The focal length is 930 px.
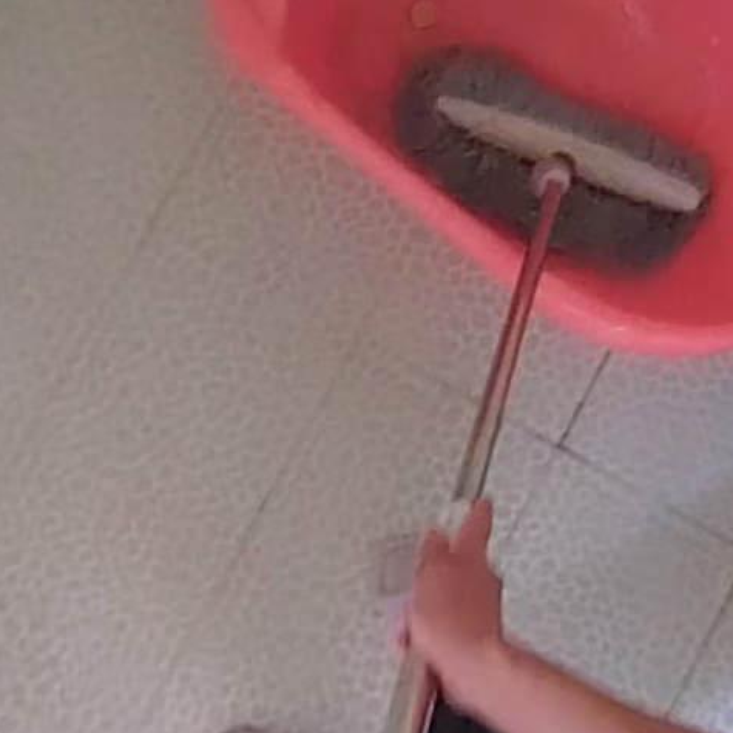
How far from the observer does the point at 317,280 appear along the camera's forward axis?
1.230 meters

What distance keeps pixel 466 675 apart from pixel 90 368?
829 millimetres

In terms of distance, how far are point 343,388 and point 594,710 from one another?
784 millimetres

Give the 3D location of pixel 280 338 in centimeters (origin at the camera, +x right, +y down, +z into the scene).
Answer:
(-11.0, -3.9, 123.0)

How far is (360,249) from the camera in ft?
4.027

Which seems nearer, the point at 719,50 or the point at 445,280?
the point at 719,50

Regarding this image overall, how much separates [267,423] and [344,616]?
0.275 metres

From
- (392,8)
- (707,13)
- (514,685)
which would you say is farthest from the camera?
(392,8)

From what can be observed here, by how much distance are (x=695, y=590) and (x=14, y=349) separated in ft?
3.143

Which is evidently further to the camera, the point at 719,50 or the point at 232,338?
the point at 232,338

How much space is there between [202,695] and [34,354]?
0.490 meters

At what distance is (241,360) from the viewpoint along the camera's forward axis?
1.232 meters

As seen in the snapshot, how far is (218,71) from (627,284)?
1.955 feet

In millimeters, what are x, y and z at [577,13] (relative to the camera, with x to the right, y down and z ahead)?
(268, -448, 1127)

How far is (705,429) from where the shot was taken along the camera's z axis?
124.2 cm

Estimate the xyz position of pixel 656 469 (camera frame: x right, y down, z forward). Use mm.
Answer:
(397, 139, 1247)

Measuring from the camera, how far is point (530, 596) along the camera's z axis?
49.24 inches

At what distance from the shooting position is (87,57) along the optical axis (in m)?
1.230

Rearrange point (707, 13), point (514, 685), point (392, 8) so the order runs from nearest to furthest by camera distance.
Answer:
point (514, 685)
point (707, 13)
point (392, 8)

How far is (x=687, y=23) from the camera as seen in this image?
3.534 feet

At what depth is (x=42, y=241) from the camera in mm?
1237

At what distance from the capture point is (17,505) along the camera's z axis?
1.243 m
